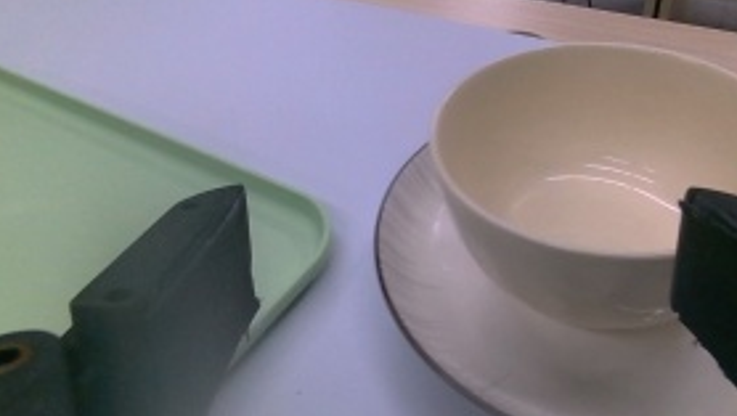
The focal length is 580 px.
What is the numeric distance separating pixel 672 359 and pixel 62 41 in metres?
0.491

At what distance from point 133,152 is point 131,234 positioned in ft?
0.231

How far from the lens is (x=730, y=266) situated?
0.079m

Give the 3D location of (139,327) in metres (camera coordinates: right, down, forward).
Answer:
(-0.026, 0.013, 0.067)

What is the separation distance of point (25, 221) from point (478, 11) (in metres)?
0.361

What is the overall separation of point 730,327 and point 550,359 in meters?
0.131

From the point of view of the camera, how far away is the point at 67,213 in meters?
0.306

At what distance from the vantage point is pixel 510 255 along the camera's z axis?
0.571ft

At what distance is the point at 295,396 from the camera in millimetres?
213

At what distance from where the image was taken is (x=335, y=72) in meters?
0.382

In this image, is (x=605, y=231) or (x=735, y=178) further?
(x=605, y=231)

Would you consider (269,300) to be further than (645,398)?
Yes

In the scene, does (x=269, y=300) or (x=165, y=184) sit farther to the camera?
(x=165, y=184)

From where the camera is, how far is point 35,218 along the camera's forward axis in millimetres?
306

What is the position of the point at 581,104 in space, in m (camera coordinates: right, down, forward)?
(0.092, -0.044, 0.239)

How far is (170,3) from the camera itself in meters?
0.508

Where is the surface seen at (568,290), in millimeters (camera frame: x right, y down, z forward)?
(60, 25, 171)

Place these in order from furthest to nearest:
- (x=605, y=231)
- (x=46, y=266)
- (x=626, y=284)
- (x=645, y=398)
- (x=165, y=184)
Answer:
(x=165, y=184)
(x=46, y=266)
(x=605, y=231)
(x=645, y=398)
(x=626, y=284)

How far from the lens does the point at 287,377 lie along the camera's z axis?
219 mm

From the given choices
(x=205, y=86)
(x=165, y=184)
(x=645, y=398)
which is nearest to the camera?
(x=645, y=398)

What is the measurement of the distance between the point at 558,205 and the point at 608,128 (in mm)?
40

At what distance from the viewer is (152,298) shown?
0.226 feet
